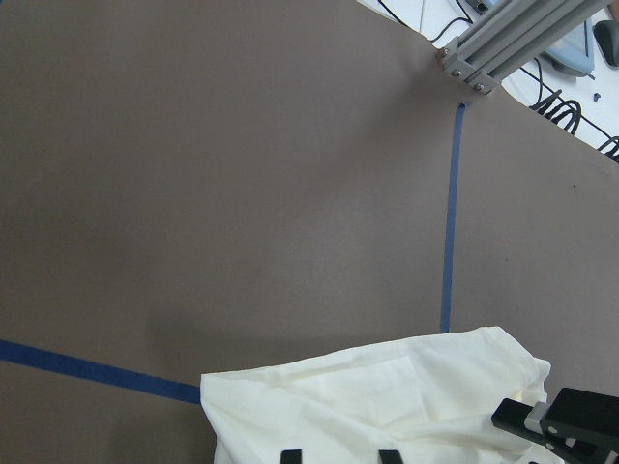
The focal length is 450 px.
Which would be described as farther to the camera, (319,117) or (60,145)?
(319,117)

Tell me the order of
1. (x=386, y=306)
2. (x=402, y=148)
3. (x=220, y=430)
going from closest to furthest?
1. (x=220, y=430)
2. (x=386, y=306)
3. (x=402, y=148)

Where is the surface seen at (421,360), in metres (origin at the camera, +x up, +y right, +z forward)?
(-0.101, 0.089, 0.362)

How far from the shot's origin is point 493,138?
499 mm

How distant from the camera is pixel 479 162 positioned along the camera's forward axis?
47.5cm

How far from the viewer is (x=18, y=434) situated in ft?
0.76

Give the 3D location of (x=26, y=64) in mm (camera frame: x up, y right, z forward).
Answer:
(112, -186, 294)

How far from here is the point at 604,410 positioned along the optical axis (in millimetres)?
277

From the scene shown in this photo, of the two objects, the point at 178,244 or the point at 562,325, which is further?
the point at 562,325

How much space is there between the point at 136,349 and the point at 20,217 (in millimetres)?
104

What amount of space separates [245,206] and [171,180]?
2.17 inches

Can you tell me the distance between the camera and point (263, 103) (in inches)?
14.60

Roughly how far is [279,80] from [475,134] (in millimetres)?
231

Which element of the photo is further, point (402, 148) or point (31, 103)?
point (402, 148)

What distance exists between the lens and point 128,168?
303 mm

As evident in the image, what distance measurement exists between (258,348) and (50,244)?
0.14 meters

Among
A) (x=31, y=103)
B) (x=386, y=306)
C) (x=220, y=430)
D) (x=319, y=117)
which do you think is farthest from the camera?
(x=319, y=117)

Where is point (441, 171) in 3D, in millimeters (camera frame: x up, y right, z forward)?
(62, 130, 445)

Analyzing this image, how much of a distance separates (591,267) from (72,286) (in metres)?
0.53

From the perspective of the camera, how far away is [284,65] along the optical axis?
394mm

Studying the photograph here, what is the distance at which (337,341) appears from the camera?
336 mm

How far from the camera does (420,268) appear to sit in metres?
0.40

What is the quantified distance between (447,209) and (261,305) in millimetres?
216
